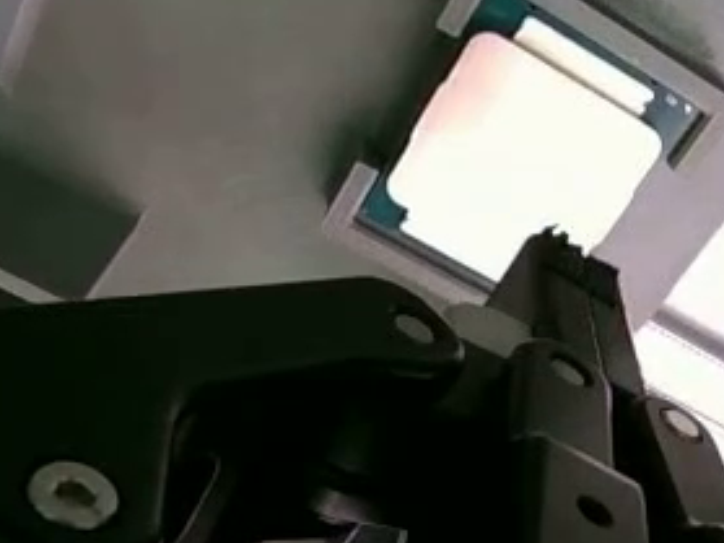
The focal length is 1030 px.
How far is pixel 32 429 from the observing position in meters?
0.08

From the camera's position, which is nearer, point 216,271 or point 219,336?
point 219,336

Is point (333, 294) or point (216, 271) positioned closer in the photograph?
point (333, 294)

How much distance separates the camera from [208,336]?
0.335 ft

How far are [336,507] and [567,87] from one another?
107 mm

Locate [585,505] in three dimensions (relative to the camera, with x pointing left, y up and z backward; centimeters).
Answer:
(-2.1, -2.2, -9.5)

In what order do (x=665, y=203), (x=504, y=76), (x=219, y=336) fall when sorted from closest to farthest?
(x=219, y=336) → (x=504, y=76) → (x=665, y=203)

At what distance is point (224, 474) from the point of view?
107mm

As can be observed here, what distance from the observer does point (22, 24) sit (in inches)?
8.18

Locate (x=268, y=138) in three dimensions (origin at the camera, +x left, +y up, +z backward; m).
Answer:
(0.019, 0.027, -0.217)

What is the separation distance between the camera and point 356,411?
11.1 centimetres

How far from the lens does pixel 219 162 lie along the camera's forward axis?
22.1cm

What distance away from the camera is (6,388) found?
0.09 m

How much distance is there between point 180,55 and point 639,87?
0.294ft

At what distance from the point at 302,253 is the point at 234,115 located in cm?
3.3

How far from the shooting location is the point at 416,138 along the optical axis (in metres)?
0.20

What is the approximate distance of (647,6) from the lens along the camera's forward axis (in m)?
0.20

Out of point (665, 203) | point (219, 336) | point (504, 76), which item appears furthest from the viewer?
point (665, 203)

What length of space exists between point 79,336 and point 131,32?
129mm

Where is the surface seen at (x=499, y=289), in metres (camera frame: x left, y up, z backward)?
(-0.021, -0.003, -0.158)

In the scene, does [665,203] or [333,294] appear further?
[665,203]

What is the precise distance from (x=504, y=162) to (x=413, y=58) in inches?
1.09

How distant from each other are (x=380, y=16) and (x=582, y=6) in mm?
39
